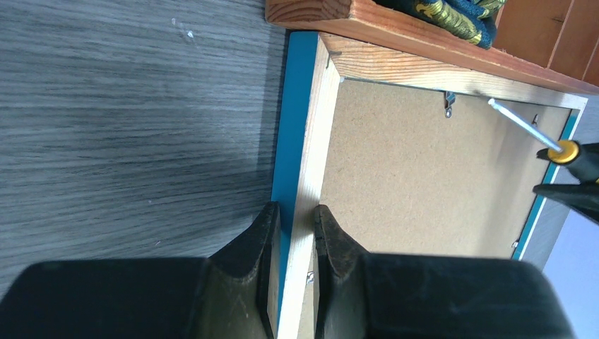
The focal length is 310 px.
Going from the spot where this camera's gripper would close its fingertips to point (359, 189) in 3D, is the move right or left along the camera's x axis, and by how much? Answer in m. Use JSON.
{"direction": "right", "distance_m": 0.037}

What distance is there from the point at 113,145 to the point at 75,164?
1.3cm

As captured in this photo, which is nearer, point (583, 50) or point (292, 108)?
point (292, 108)

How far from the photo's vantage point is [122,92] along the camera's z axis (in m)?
0.100

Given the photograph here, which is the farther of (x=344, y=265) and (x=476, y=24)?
(x=476, y=24)

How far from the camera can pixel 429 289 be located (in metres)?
0.032

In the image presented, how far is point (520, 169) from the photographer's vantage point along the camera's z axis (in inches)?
13.38

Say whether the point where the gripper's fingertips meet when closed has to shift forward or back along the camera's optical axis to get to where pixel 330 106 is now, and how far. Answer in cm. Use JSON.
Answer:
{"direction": "back", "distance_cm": 1.8}

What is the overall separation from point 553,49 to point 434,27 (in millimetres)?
133

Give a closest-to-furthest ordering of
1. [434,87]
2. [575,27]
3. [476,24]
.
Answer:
[476,24] → [434,87] → [575,27]

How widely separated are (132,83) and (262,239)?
0.221 ft

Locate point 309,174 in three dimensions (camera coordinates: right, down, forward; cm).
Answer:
(0.5, 0.1, 13.8)

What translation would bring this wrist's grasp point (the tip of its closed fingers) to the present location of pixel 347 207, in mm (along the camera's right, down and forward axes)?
(30, 3, 28)

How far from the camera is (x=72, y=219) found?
4.08 inches

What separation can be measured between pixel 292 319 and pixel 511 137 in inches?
10.57

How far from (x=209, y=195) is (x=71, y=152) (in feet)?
0.169

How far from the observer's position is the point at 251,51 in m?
0.122

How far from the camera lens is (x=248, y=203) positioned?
14.6 cm

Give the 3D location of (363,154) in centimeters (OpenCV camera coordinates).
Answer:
(3.6, -1.0, 16.9)

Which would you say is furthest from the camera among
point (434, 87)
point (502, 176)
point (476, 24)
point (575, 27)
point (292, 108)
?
point (502, 176)

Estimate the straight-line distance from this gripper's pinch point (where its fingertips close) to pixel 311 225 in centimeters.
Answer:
1.2

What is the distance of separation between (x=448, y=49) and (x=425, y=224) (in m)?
0.161

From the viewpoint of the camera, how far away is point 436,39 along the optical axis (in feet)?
0.360

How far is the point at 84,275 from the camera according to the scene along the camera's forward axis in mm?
33

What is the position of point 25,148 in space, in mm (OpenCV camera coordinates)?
(-82, -7, 90)

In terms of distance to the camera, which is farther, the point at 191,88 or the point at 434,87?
the point at 434,87

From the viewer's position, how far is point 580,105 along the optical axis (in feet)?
1.199
